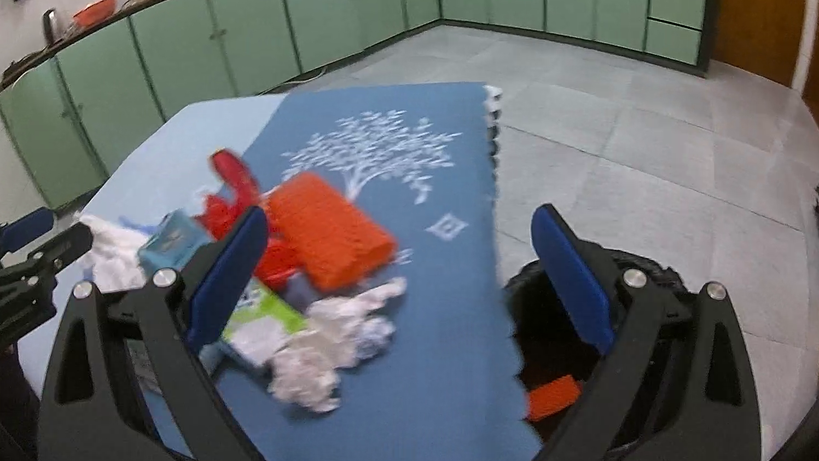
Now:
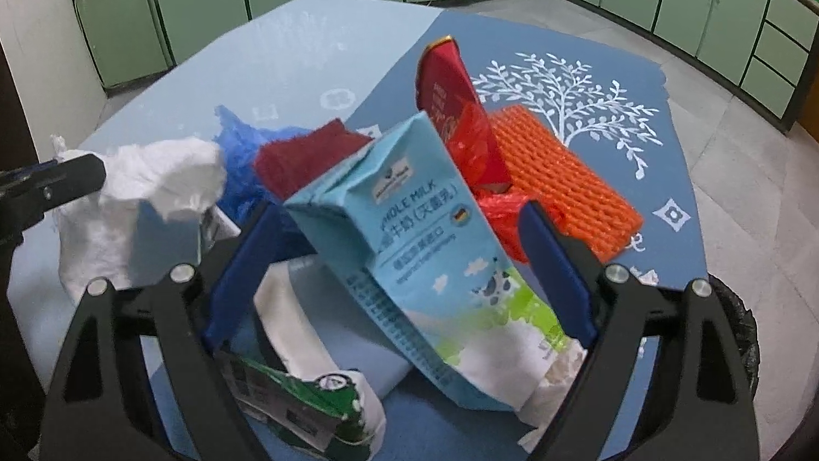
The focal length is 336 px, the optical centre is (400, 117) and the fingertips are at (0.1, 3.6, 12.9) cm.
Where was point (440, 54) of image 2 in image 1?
[217, 160]
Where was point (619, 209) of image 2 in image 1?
[362, 236]
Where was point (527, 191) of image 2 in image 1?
[281, 239]
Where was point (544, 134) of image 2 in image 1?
[320, 191]
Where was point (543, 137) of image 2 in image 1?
[318, 193]
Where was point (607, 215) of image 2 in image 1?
[351, 243]
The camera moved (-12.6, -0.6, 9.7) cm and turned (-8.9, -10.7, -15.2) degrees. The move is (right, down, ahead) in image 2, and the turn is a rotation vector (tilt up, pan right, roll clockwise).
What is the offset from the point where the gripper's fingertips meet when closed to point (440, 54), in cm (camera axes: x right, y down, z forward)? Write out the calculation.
Match in image 1: (217, 160)
Lens distortion: too large to triangulate
Depth by eye ≈ 17.2 cm
Right of the camera = (x - centre x) * depth / focal length = (440 - 400) * 17.2 / 336 = 2.0 cm
Down from the camera = (y - centre y) * depth / focal length = (54 - 117) * 17.2 / 336 = -3.2 cm
From the fingertips = (right, down, depth) - fingertips = (2.0, -3.2, 17.2) - (0.1, 3.6, 12.9) = (1.9, -6.8, 4.3) cm
Between the fingers? no
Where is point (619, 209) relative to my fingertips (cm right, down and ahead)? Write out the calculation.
Match in image 1: (362, 236)
Lens distortion: too large to triangulate
Depth by eye ≈ 16.2 cm
Right of the camera ≈ 12.9 cm
Down from the camera ≈ 5.4 cm
From the fingertips = (right, down, depth) - fingertips = (12.9, 5.4, 16.2) - (0.1, 3.6, 12.9) = (12.8, 1.8, 3.3) cm
Between the fingers? no
